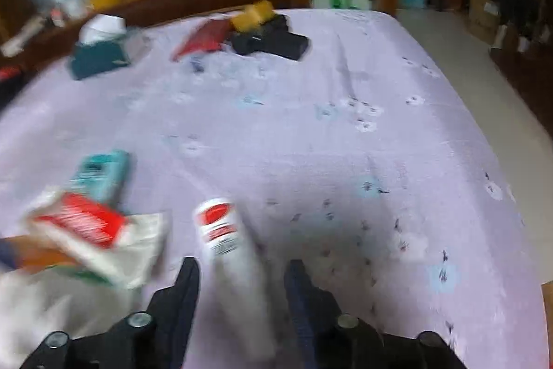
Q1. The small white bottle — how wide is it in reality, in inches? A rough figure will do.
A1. 1 inch

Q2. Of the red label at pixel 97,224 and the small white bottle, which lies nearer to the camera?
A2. the small white bottle

